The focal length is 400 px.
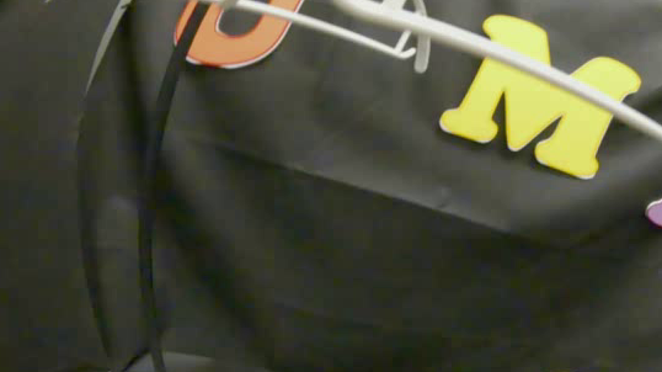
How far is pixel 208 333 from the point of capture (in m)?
0.987

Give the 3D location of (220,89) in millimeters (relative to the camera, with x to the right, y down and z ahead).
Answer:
(-240, -227, 774)

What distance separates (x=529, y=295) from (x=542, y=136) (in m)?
0.416

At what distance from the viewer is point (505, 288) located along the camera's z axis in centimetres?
77.9

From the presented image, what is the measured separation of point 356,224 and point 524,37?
0.527 m

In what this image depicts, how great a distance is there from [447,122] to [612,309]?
2.107ft

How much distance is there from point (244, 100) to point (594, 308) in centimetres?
94.9

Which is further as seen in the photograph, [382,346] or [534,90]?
[382,346]

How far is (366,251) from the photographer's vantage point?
0.821 meters

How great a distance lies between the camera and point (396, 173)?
759mm

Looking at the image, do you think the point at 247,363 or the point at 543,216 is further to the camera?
the point at 247,363

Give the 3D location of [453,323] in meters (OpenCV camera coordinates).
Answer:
(0.277, 0.366, 0.838)

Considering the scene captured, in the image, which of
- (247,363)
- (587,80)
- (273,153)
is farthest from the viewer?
(247,363)

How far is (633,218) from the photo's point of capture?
66.6 centimetres

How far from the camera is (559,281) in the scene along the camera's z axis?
0.743 metres

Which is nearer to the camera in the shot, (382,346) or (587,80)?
(587,80)

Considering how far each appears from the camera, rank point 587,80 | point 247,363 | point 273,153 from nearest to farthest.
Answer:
point 587,80 < point 273,153 < point 247,363

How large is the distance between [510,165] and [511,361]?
0.585m

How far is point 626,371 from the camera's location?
68.2 centimetres

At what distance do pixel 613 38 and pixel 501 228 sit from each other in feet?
1.663

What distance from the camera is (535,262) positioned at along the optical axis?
0.745 m

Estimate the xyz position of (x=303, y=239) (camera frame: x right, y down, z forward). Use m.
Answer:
(-0.061, 0.125, 0.842)

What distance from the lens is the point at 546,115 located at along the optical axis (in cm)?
64.1
